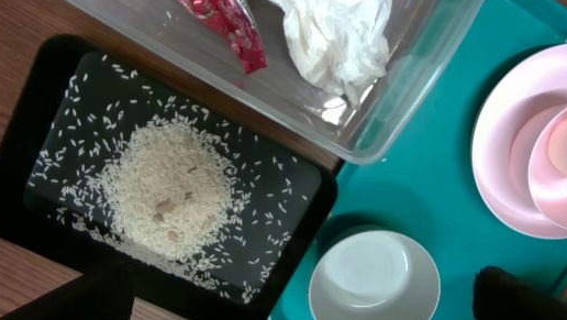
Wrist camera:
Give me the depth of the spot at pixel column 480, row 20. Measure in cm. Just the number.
31.6
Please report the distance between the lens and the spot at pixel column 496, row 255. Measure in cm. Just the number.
36.4
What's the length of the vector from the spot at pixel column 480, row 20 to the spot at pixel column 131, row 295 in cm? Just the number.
35.3
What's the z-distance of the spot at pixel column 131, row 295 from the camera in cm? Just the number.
10.0
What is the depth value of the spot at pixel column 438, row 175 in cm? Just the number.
34.6
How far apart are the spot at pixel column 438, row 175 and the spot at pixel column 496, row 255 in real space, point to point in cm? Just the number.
11.3
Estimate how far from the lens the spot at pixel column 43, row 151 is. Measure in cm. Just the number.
34.8
